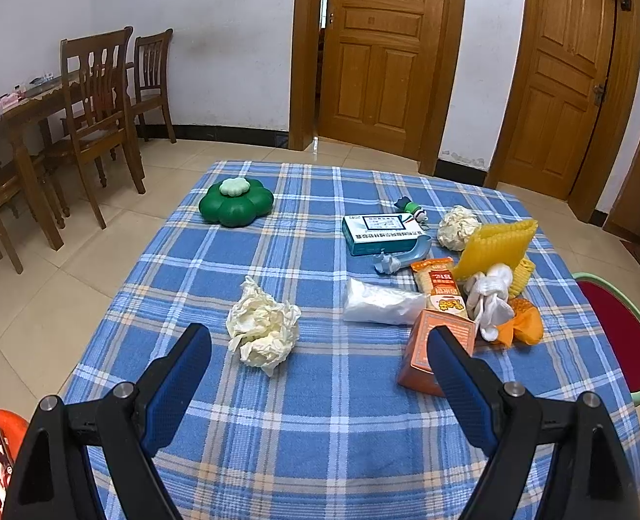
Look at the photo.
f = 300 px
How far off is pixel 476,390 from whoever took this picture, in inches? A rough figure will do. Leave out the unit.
3
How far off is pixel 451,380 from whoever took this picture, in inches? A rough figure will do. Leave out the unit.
3
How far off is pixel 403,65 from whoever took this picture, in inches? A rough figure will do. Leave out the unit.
62
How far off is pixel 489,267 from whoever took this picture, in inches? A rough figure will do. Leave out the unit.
10
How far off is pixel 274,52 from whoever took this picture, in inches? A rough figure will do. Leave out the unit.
60
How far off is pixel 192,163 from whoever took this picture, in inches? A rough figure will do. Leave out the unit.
68
